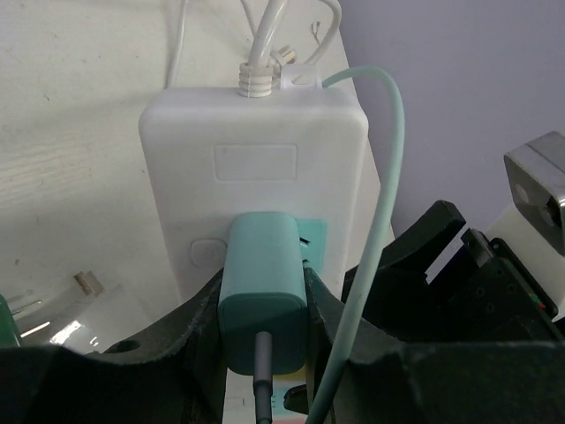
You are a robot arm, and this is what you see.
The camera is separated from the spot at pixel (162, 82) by 28.7 cm.
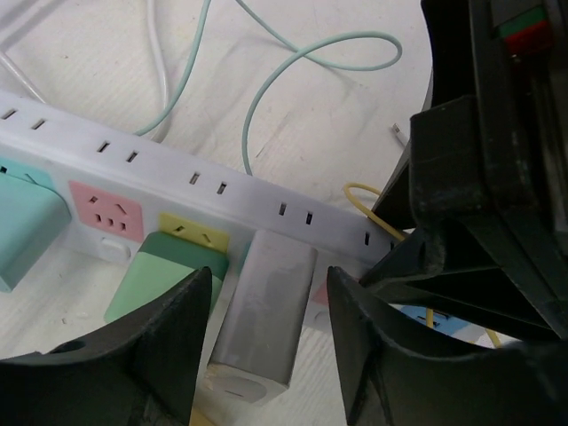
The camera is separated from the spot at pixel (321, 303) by 18.1 cm.
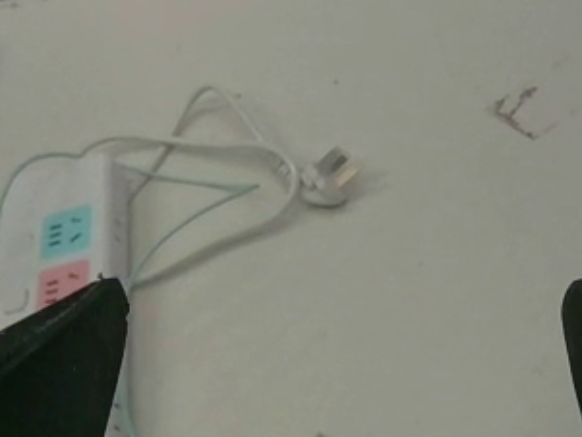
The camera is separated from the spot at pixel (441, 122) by 53.4 cm.
